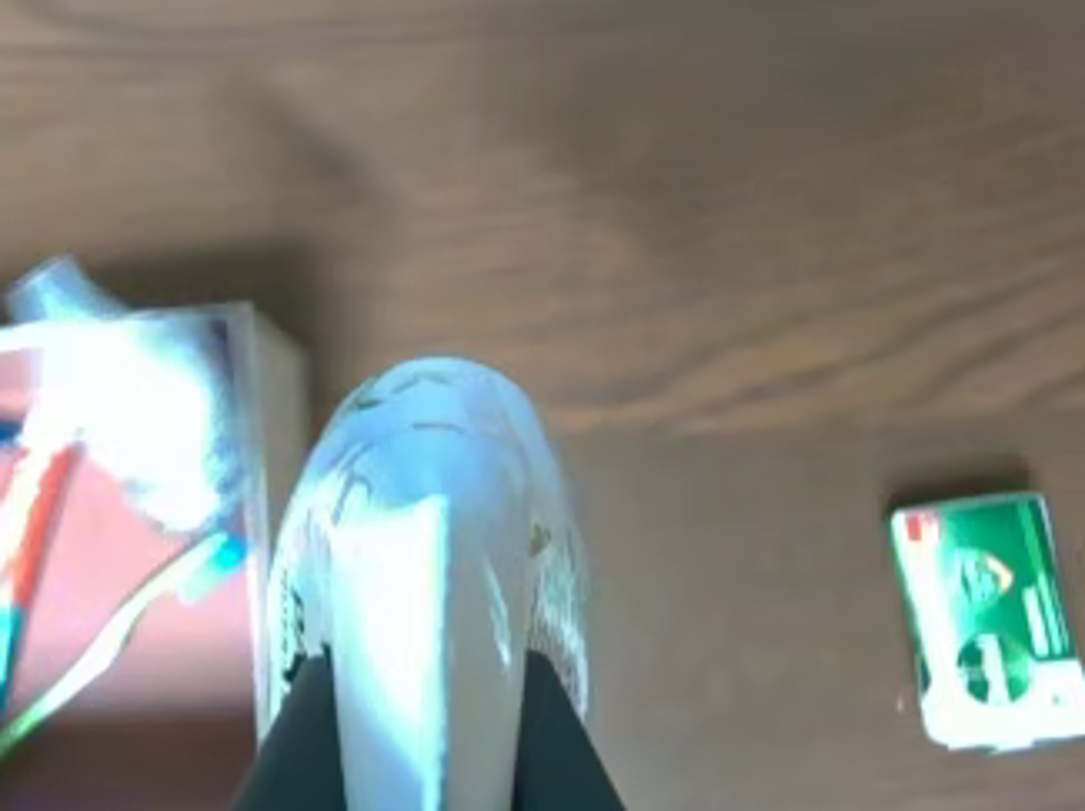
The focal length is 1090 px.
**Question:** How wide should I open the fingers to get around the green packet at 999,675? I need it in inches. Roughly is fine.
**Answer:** 2 inches.

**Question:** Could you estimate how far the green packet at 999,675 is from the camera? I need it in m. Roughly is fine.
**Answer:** 0.40 meters.

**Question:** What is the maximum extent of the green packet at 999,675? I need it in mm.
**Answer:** 91 millimeters.

